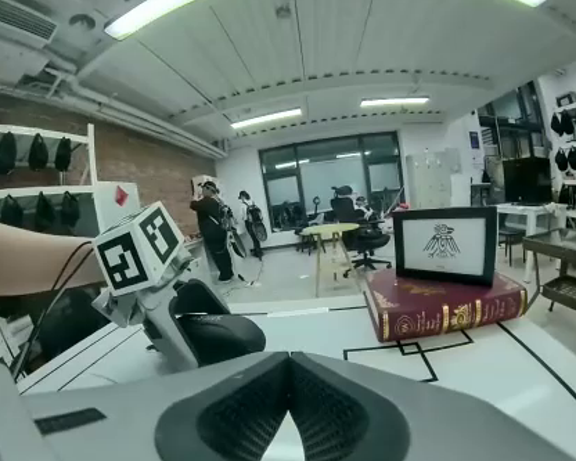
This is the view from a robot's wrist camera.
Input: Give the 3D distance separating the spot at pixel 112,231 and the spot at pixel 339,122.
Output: 492 centimeters
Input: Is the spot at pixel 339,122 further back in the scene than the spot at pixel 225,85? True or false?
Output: true
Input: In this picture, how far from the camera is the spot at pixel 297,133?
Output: 441 centimeters
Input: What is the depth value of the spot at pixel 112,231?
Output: 18 centimeters
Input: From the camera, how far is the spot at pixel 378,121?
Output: 419 centimeters
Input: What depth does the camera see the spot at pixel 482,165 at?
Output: 395 centimeters
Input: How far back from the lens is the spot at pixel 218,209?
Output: 298 centimeters
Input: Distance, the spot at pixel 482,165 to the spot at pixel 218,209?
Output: 603 centimeters
